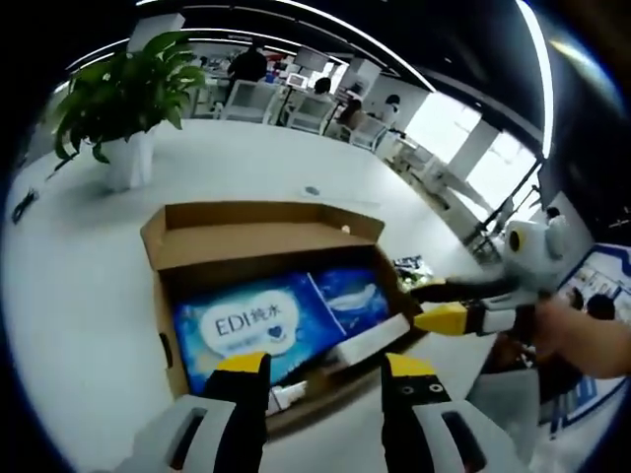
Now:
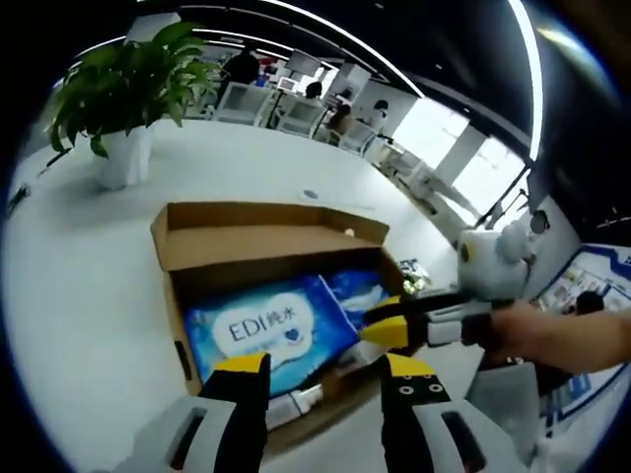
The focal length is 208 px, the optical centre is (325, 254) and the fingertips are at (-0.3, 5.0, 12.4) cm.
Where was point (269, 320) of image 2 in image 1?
[254, 317]
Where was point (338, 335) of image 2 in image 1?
[323, 333]
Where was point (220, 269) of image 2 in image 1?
[208, 267]
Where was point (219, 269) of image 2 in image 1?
[207, 267]
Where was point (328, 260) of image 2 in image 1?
[320, 258]
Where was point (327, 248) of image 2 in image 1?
[319, 246]
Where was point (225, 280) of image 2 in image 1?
[213, 277]
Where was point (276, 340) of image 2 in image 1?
[259, 336]
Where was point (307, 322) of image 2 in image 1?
[291, 320]
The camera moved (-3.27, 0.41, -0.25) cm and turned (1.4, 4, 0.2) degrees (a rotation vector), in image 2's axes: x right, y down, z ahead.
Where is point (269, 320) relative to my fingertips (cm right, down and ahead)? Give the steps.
Same point in image 1: (254, 317)
Lens distortion: too large to triangulate
Depth ~ 20.2 cm
Right of the camera ~ -5.8 cm
Down from the camera ~ 6.8 cm
From the fingertips = (right, down, depth) - fingertips = (-5.8, 6.8, 20.2) - (-0.3, 5.0, 12.4) = (-5.5, 1.8, 7.8) cm
Between the fingers? no
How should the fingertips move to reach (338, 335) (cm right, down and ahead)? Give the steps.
Same point in image 1: (323, 333)
Lens distortion: small
Without the rotation = (323, 333) rotated by (-1.4, -4, -0.2) degrees = (309, 339)
Shift in x = 309 - 338 = -29 px
Pixels from centre = 309 - 325 = -16 px
Depth = (focal length * move right - pixels from centre * move ahead) / shift = (208 * (-3.27) - (-16) * (-0.25)) / (-29) = (-680.16 - 4) / (-29) = -684.16 / (-29) = 23.6 cm
Right of the camera ~ 1.5 cm
Down from the camera ~ 9.7 cm
From the fingertips = (right, down, depth) - fingertips = (1.5, 9.7, 23.6) - (-0.3, 5.0, 12.4) = (1.8, 4.7, 11.2) cm
Between the fingers? no
